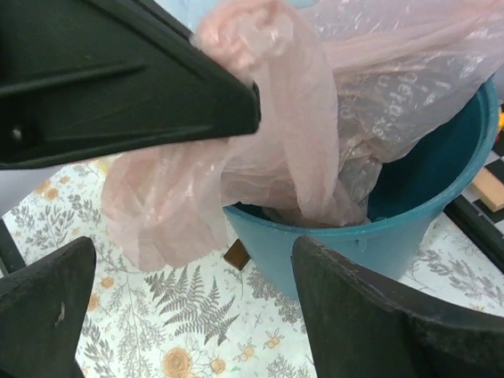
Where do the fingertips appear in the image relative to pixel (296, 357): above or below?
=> above
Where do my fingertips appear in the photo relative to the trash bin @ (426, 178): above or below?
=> below
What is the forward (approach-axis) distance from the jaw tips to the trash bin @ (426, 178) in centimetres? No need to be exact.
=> 17
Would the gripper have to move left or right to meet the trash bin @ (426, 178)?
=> right
